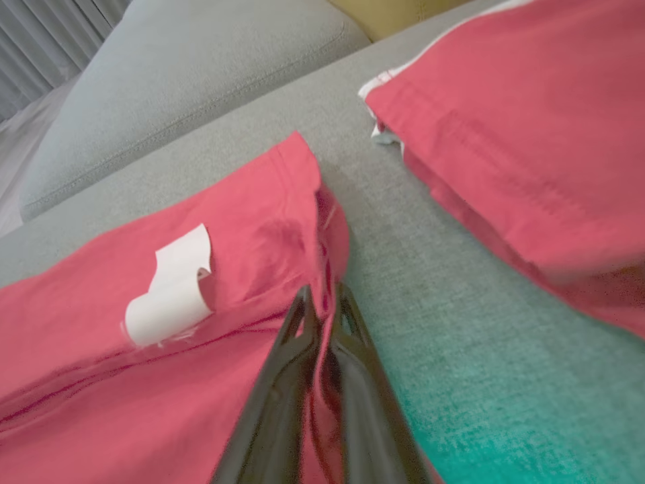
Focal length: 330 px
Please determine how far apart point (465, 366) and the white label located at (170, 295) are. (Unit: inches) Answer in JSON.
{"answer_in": 3.6}

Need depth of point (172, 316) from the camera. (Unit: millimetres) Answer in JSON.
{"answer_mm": 100}

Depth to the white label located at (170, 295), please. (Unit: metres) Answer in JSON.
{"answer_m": 0.103}

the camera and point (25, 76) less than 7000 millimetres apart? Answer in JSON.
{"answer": true}

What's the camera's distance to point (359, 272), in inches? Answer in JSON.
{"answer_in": 4.7}

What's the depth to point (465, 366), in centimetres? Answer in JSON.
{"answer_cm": 9.1}

